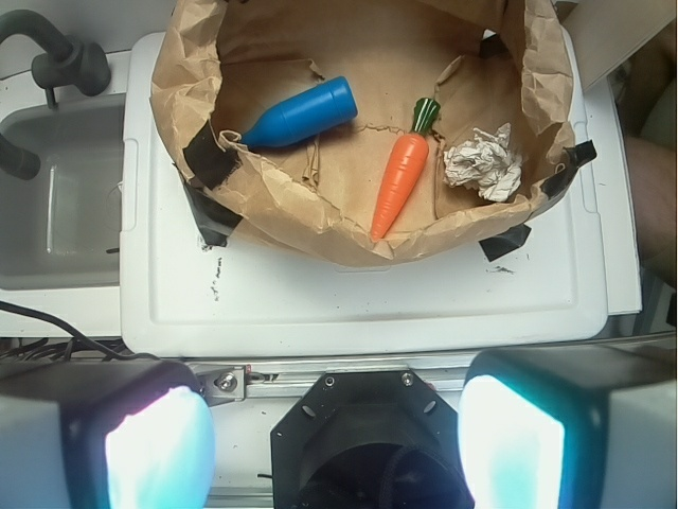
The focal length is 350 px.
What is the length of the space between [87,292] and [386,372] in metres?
0.262

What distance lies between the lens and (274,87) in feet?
0.984

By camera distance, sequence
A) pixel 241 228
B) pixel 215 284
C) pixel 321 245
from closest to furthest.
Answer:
pixel 321 245
pixel 241 228
pixel 215 284

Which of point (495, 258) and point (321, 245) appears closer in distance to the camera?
point (321, 245)

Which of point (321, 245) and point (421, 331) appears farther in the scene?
point (421, 331)

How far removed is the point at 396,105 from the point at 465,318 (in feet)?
0.621

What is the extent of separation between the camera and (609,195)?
0.290m

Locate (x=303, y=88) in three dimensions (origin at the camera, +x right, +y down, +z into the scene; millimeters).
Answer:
(-16, -148, 299)

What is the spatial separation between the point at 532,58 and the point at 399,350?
220 mm

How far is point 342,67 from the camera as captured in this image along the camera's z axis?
0.302 meters

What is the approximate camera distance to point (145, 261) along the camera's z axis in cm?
28.9

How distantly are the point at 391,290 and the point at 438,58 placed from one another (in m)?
0.208

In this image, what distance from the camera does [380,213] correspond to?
0.278 meters

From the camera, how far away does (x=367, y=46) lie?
0.981ft

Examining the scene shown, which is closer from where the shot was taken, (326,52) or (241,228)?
(241,228)

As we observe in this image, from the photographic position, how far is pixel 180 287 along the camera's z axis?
0.950 ft

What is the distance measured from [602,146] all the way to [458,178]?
162 mm

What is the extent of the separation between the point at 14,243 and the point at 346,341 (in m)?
0.328

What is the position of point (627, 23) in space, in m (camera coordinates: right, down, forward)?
(0.229, -0.177, 0.224)

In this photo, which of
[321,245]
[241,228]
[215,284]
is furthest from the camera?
[215,284]

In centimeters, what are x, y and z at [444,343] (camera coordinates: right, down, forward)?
(9.8, 6.7, 27.9)

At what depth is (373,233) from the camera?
28.1cm

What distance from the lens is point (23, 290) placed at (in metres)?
0.302
